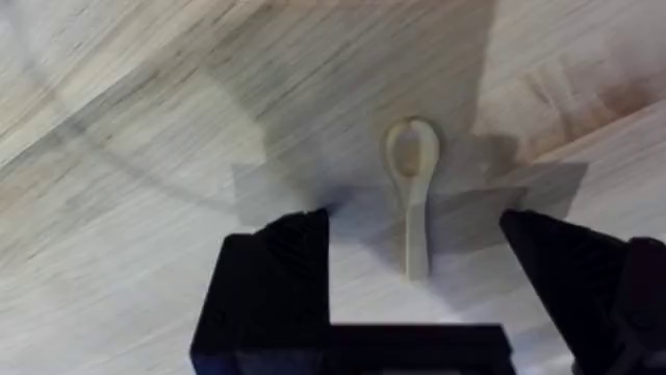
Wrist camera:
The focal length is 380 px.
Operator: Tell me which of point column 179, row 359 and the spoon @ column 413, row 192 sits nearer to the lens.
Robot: The spoon @ column 413, row 192.
